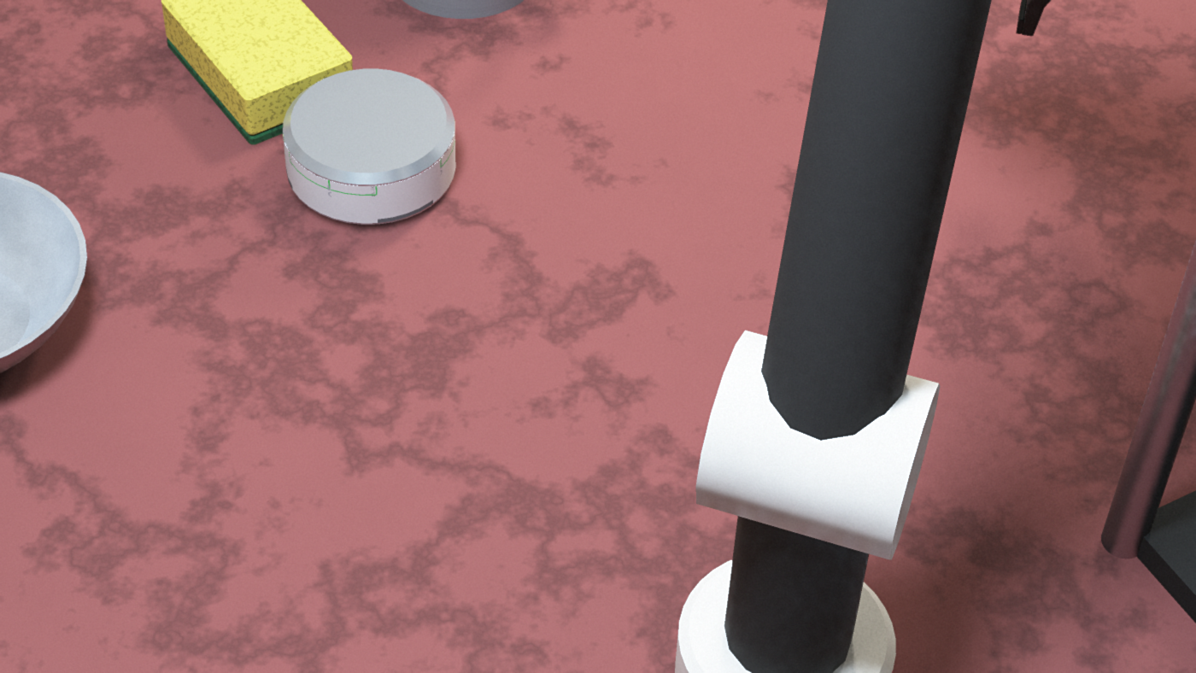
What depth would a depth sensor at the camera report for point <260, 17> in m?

Looks like 1.169 metres.

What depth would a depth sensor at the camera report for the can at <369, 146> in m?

Looks like 1.102 metres.

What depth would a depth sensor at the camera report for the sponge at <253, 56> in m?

Looks like 1.147 metres.

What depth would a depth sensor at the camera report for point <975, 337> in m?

Looks like 1.076 metres.

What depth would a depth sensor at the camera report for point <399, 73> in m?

Looks like 1.140 metres.

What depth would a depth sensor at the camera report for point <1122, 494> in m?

Looks like 0.965 metres.

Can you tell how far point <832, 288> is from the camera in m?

About 0.759 metres from the camera.

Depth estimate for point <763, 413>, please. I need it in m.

Depth: 0.799 metres.

